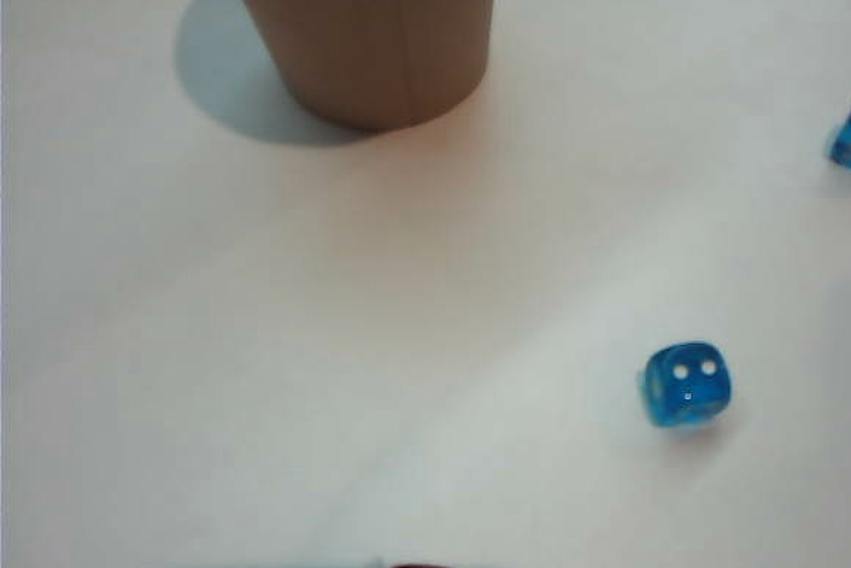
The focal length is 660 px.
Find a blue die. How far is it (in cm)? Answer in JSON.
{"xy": [685, 386], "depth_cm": 11.2}
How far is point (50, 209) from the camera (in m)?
0.15
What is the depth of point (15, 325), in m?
0.13
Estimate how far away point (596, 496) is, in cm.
11.6
